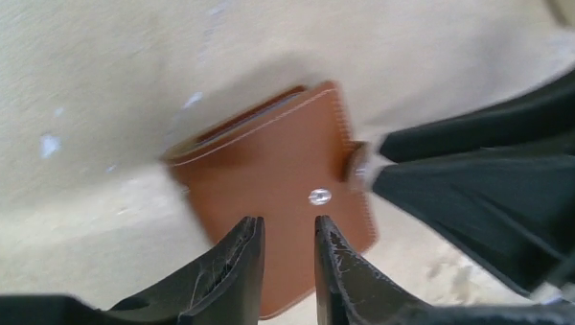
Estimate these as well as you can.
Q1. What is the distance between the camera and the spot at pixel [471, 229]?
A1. 17.3cm

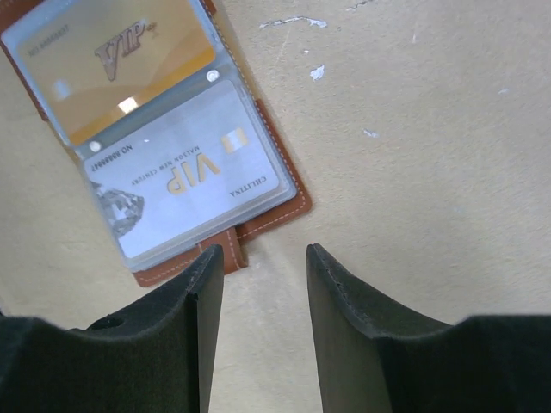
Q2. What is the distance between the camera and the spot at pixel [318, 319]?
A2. 11.2cm

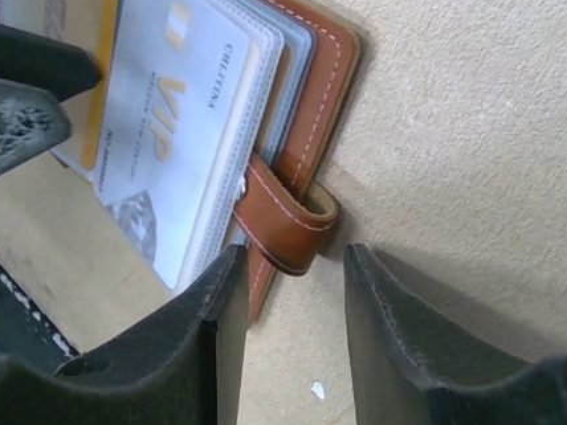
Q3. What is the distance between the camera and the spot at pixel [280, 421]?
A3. 19.7cm

